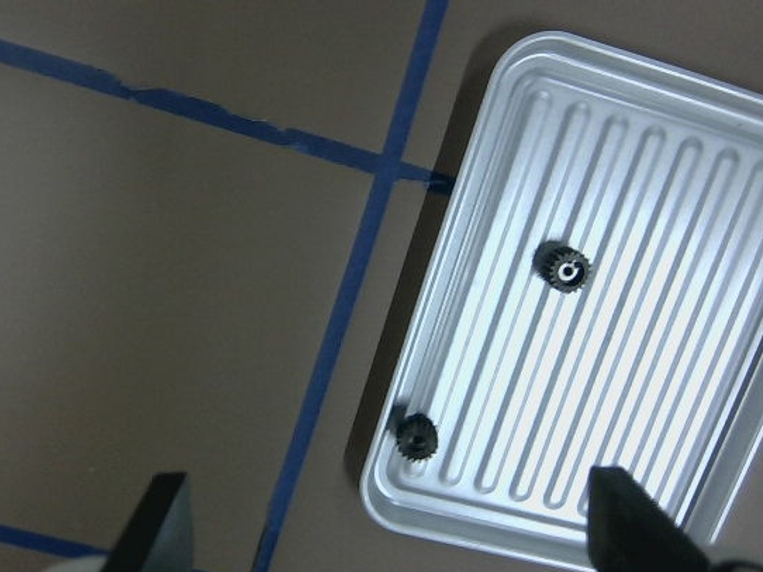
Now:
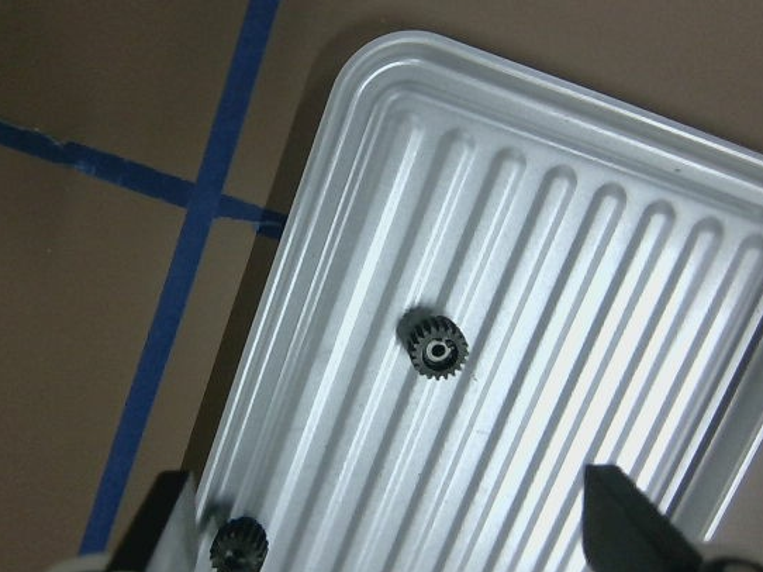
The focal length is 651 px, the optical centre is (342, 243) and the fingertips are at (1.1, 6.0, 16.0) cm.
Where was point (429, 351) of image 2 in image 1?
[561, 271]
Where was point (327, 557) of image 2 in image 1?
[481, 441]
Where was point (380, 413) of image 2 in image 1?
[522, 323]
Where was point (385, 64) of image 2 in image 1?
[524, 57]
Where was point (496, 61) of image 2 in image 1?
[609, 50]
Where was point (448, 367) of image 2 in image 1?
[577, 282]
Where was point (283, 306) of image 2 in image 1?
[447, 246]
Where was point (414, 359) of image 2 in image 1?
[551, 278]
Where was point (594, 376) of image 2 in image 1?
[680, 289]
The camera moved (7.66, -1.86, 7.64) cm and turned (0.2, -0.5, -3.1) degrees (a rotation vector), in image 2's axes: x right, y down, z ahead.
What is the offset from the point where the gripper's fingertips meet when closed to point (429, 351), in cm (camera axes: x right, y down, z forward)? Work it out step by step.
In image 1: (561, 271)
Lens distortion: small
Corrected for the turn = (561, 271) rotated by (-0.2, 0.5, 3.1) degrees = (565, 285)
Disparity in x = 565 − 429 = 136 px
Pixels from centre = 565 − 342 = 223 px
Depth = (focal length × move right − pixels from centre × move ahead) / disparity = (651 × 7.66 − 223 × 7.64) / 136 = (4986.66 − 1703.72) / 136 = 3282.94 / 136 = 24.1 cm
Right of the camera = (x − centre x) × depth / focal length = (429 − 342) × 24.1 / 651 = 3.2 cm
Down from the camera = (y − centre y) × depth / focal length = (351 − 243) × 24.1 / 651 = 4.0 cm
Offset = (right, down, depth) − fingertips = (3.2, 4.0, 24.1) − (1.1, 6.0, 16.0) = (2.1, -2.0, 8.1) cm
Is that point where the fingertips would close? no
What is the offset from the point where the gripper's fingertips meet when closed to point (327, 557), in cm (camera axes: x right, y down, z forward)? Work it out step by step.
In image 1: (481, 441)
Lens distortion: small
Corrected for the turn = (481, 441) rotated by (-0.2, 0.5, 3.1) degrees = (476, 451)
Disparity in x = 476 − 327 = 149 px
Pixels from centre = 476 − 342 = 134 px
Depth = (focal length × move right − pixels from centre × move ahead) / disparity = (651 × 7.66 − 134 × 7.64) / 149 = (4986.66 − 1023.76) / 149 = 3962.9 / 149 = 26.6 cm
Right of the camera = (x − centre x) × depth / focal length = (327 − 342) × 26.6 / 651 = -0.6 cm
Down from the camera = (y − centre y) × depth / focal length = (557 − 243) × 26.6 / 651 = 12.8 cm
Offset = (right, down, depth) − fingertips = (-0.6, 12.8, 26.6) − (1.1, 6.0, 16.0) = (-1.7, 6.8, 10.6) cm
Is that point where the fingertips would close? no
